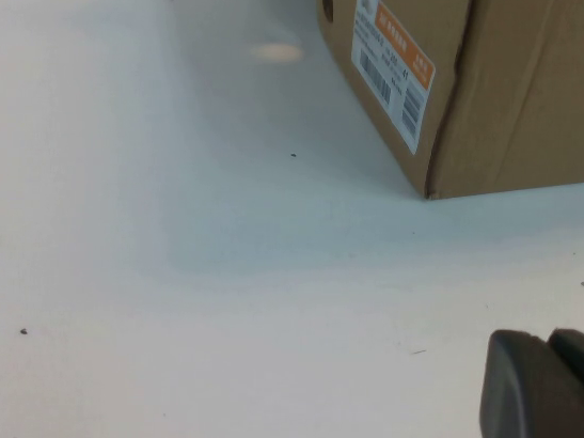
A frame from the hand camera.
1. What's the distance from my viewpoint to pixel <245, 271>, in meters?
0.290 m.
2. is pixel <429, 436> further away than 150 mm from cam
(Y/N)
Y.
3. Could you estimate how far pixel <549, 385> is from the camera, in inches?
3.5 in.
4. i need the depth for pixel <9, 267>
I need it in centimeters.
28.5 cm.
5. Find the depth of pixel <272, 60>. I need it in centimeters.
44.7 cm.
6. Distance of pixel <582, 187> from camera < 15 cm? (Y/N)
N.
